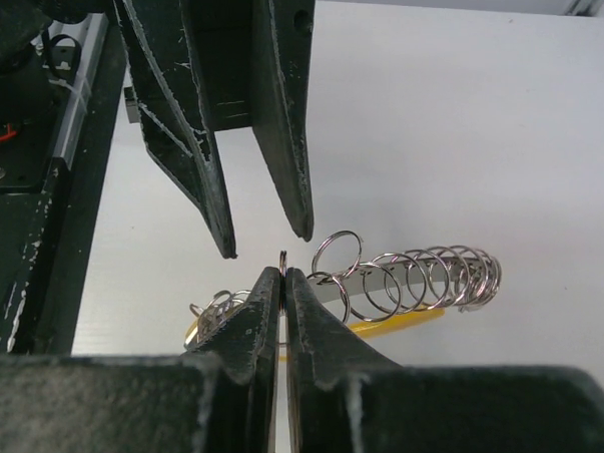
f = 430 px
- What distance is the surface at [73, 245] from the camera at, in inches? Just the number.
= 14.0
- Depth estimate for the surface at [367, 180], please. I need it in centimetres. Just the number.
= 42.6
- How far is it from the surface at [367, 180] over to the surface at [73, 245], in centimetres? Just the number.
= 27.3
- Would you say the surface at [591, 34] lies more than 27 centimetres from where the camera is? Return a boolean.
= true
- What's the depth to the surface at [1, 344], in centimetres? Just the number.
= 29.7
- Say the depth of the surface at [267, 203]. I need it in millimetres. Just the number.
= 396
